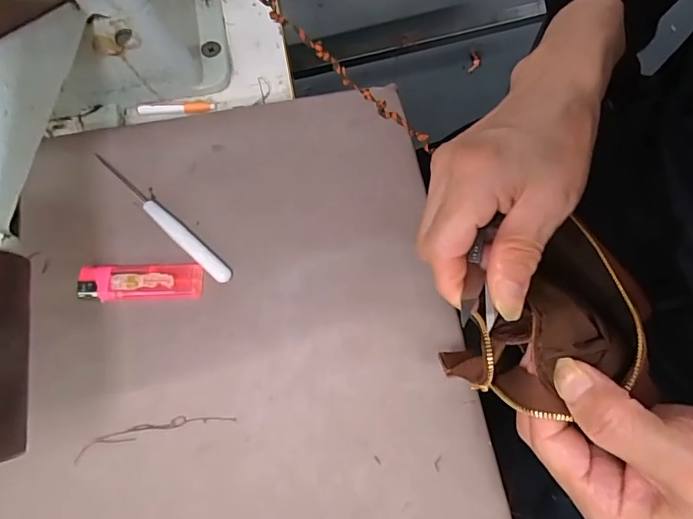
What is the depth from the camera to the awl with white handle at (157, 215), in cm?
33.5
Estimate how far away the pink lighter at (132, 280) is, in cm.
31.9
